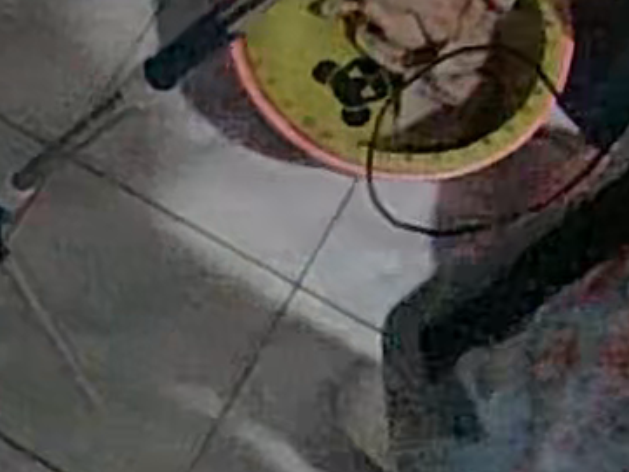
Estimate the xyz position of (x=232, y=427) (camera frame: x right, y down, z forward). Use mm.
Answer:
(-84, 195, 1343)

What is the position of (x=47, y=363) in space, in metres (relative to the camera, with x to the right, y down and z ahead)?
(-0.277, 0.132, 1.351)

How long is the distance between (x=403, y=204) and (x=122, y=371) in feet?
1.10

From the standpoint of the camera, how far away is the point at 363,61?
1.46 m

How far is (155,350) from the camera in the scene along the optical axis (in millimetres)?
1360

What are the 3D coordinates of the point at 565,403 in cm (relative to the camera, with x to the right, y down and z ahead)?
(10.0, 6.7, 54.0)

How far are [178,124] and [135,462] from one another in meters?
0.37

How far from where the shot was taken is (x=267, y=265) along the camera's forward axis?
139.1cm

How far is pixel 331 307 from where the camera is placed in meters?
1.38

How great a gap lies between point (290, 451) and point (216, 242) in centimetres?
23.3

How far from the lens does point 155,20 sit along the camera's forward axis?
4.890 ft

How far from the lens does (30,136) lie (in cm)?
141.8

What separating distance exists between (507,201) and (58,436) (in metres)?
0.51

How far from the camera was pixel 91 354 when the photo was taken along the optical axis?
1.36 m

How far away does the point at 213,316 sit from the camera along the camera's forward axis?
137.1 centimetres

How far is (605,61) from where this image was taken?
4.512 ft
